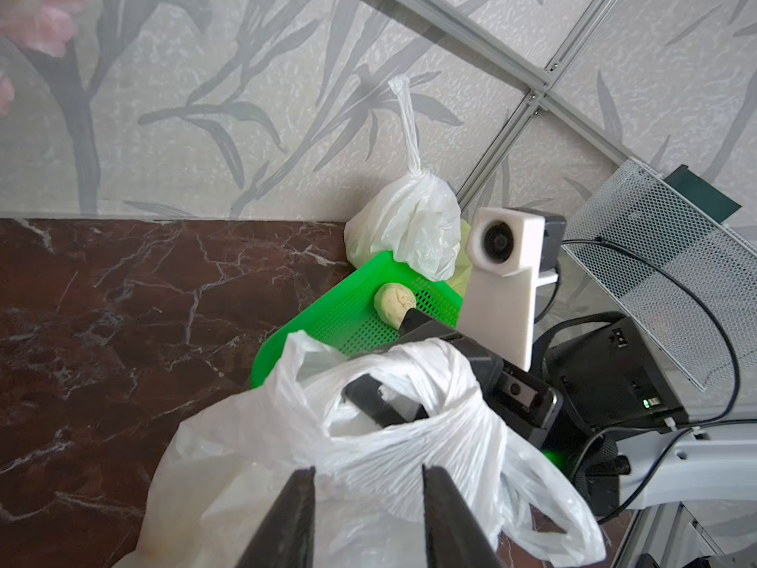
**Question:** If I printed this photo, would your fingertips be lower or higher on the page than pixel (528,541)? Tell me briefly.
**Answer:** In the photo, the fingertips appear higher than pixel (528,541).

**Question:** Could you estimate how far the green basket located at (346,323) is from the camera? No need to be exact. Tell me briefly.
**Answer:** 537 millimeters.

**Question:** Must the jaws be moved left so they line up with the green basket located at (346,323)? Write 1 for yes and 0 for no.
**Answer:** 1

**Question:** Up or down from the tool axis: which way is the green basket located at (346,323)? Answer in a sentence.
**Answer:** Move the gripper down.

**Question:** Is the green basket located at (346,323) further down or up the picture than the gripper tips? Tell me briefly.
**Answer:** In the picture, the green basket located at (346,323) appears further up.

